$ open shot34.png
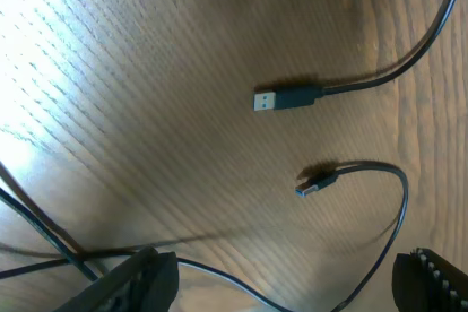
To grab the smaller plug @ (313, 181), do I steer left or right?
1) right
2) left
1
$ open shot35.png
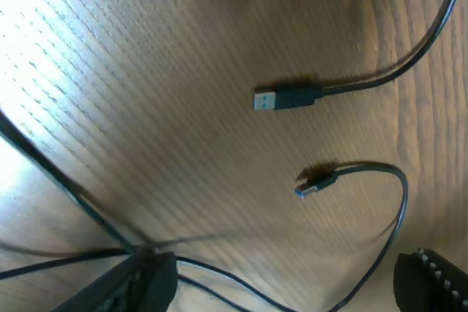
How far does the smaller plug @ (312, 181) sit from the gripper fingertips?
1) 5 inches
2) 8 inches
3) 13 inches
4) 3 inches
2
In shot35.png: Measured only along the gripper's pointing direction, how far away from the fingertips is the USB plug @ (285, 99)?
6 inches
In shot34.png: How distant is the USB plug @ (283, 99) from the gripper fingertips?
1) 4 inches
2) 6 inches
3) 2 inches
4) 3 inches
2
